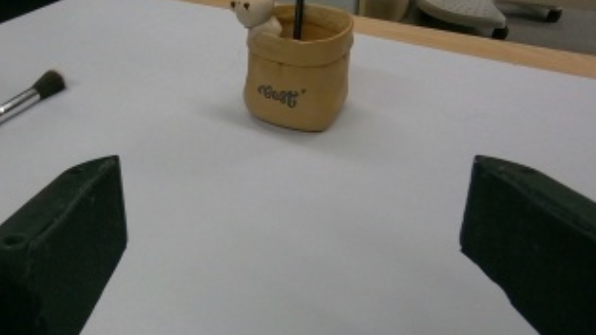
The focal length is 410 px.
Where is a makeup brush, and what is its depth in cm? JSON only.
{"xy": [50, 84], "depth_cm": 39.0}
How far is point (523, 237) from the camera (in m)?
0.081
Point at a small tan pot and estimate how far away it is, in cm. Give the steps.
Location: (294, 89)
Edge pixels: (248, 60), (346, 71)
Span in pixels = sqrt((346 - 248)^2 + (71 - 60)^2) = 99 px
Real span: about 7.2 cm
Depth = focal length * real span / span in pixels = 410 * 7.2 / 99 = 29.8 cm
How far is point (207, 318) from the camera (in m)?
0.208
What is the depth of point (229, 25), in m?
0.501
